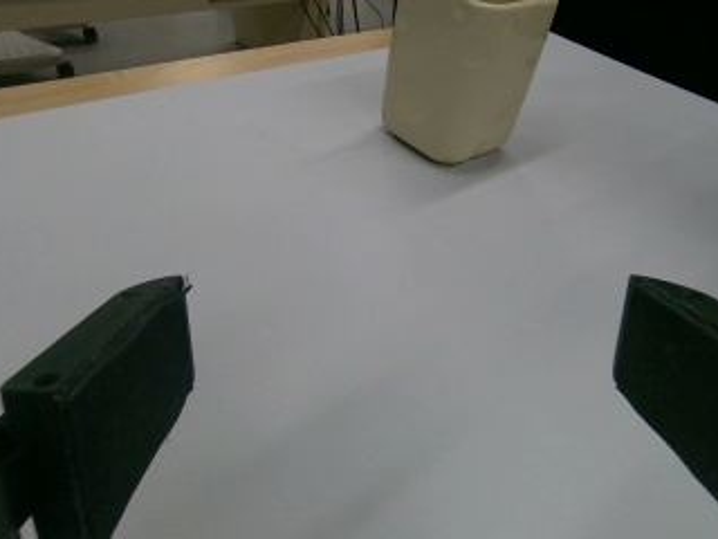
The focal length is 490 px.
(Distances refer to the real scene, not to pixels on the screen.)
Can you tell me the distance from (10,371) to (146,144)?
7.14 inches

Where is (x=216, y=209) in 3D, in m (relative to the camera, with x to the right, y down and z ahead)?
(-0.084, -0.035, 0.285)

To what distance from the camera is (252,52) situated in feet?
1.651

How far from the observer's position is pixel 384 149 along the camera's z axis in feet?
1.169

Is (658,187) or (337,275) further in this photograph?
(658,187)

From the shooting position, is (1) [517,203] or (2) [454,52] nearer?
(2) [454,52]

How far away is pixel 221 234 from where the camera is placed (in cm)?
26.9

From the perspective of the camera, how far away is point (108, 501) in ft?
0.221

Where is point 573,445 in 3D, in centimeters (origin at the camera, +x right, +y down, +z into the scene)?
(8.8, 7.3, 20.1)

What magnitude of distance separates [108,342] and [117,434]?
0.013 m

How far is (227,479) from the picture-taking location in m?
0.175

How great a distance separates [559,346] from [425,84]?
185 mm

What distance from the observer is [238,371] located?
0.208m

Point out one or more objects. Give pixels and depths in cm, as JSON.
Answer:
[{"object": "cup", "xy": [465, 68], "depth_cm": 29.2}]

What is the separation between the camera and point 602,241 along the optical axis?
12.01 inches

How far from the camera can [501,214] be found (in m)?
0.314

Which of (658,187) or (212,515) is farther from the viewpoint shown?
(658,187)

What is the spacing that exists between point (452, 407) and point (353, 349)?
5.0 centimetres
